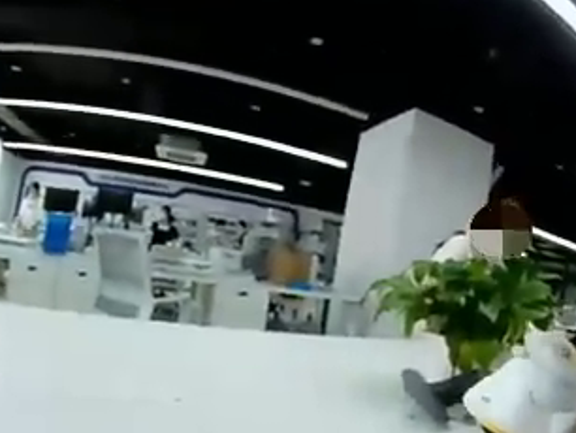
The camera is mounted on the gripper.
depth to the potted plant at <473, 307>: 61.9 centimetres.
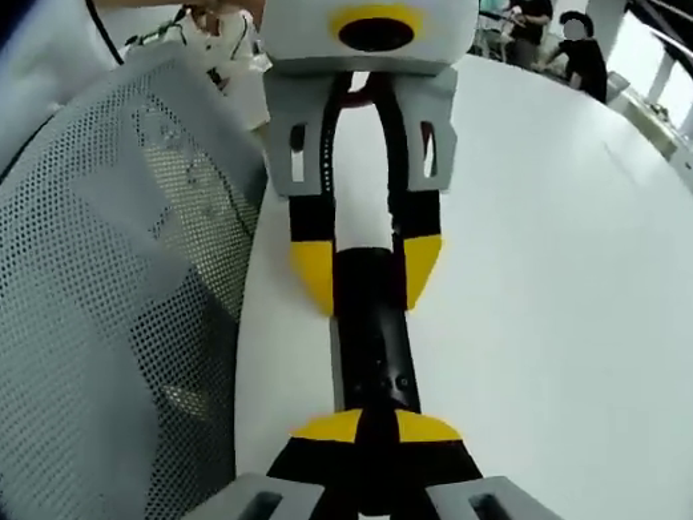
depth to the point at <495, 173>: 24.5 centimetres.
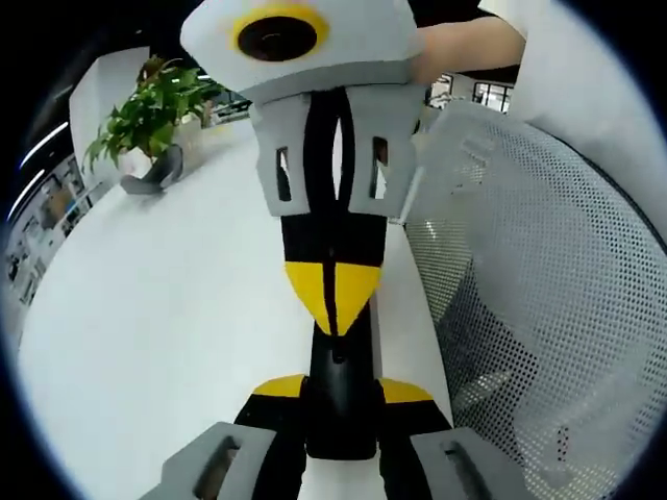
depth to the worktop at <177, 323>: 14.5 centimetres.
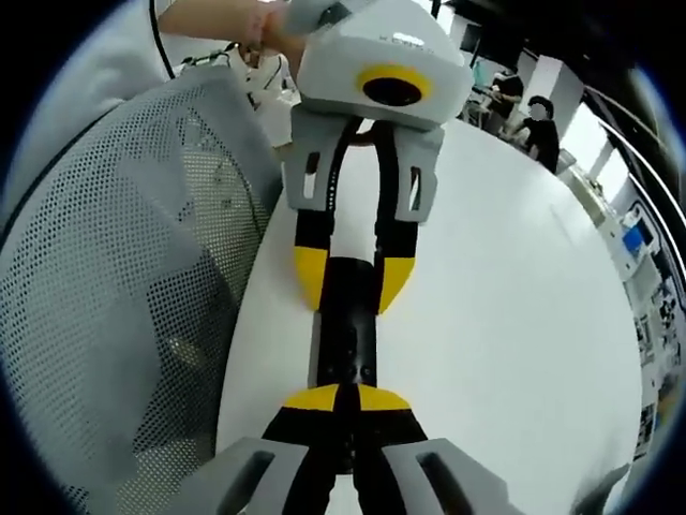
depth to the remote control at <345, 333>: 14.6 centimetres.
